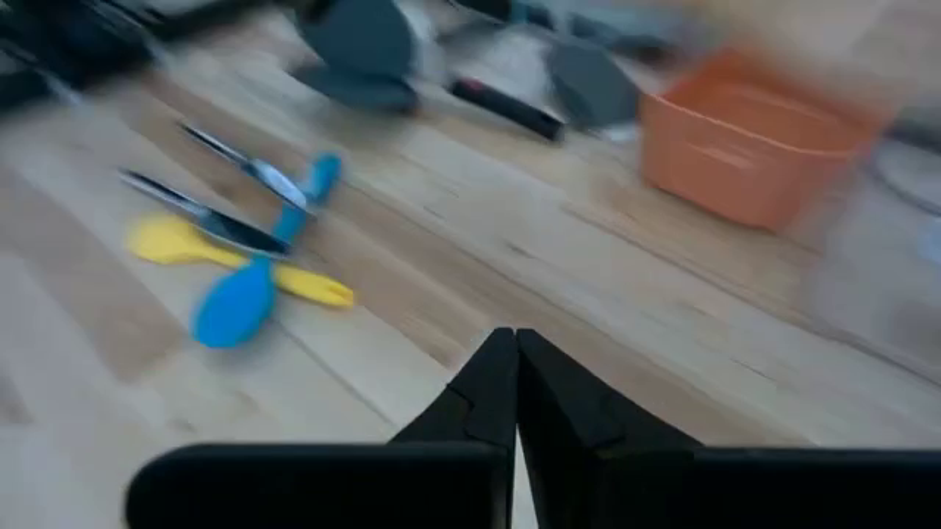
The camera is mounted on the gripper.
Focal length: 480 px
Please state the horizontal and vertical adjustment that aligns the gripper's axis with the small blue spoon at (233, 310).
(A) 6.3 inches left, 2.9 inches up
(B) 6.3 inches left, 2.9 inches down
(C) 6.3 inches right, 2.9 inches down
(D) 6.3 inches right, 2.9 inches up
B
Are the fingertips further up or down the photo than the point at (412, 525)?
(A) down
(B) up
B
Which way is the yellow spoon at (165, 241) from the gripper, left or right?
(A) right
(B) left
B
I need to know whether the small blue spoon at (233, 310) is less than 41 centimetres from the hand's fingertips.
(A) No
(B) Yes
B
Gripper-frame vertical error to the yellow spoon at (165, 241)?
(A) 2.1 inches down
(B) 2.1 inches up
A
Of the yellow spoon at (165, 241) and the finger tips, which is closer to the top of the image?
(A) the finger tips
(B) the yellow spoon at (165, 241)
B
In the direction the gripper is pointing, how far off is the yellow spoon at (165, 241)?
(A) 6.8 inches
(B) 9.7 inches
B
